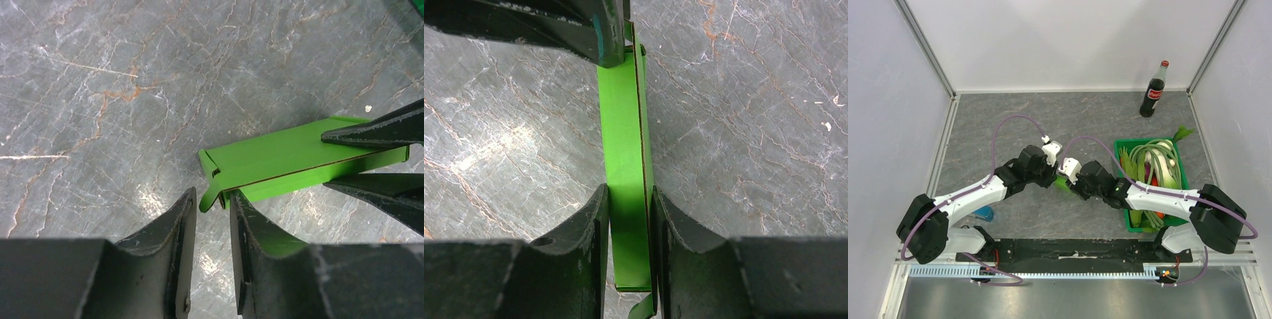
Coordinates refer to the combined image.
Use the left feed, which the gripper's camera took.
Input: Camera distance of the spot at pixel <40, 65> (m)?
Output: 0.212
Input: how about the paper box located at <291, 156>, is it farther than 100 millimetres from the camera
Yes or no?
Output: yes
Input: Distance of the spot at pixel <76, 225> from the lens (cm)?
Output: 22.1
